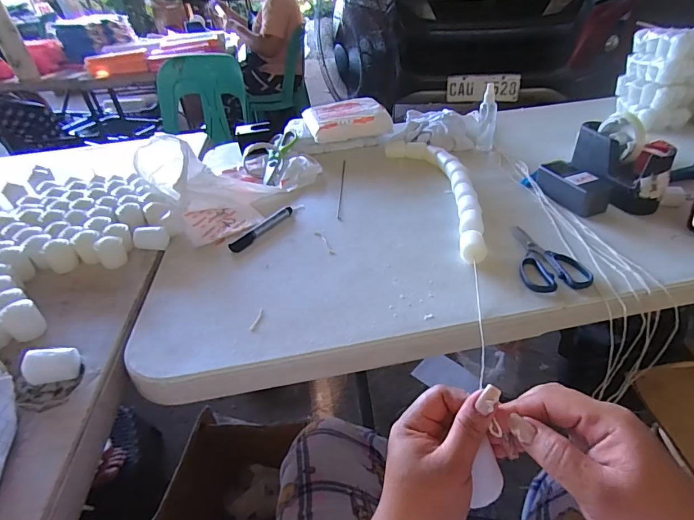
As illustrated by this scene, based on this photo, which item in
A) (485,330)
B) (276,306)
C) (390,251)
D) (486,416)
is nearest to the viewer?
(486,416)

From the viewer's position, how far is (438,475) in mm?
241

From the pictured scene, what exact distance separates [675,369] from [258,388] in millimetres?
625

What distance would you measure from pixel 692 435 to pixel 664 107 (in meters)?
0.777

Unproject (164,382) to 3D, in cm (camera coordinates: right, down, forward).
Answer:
(-20.3, 13.8, 47.0)

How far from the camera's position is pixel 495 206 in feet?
2.289

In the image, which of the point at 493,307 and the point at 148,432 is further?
the point at 148,432

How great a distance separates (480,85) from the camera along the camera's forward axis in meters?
2.306

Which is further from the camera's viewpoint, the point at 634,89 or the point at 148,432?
the point at 148,432

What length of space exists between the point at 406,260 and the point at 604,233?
0.323 metres

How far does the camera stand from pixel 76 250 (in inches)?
26.47

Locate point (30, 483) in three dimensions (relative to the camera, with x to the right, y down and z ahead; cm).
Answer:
(-29.0, 20.7, 39.5)

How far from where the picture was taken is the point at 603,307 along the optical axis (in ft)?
1.577

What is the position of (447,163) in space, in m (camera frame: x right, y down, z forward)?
(0.214, -0.203, 0.818)

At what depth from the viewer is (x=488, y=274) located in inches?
21.39

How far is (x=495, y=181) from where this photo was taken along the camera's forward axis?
78.0 centimetres

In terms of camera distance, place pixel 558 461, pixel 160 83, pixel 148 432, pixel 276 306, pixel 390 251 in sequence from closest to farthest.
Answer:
pixel 558 461, pixel 276 306, pixel 390 251, pixel 148 432, pixel 160 83

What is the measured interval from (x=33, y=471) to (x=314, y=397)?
0.947 meters

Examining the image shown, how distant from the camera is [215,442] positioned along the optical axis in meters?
0.945

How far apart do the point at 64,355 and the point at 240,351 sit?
0.647 feet

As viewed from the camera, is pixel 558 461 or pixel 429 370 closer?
pixel 558 461

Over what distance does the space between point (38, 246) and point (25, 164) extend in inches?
15.42

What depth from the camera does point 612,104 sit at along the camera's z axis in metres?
0.990
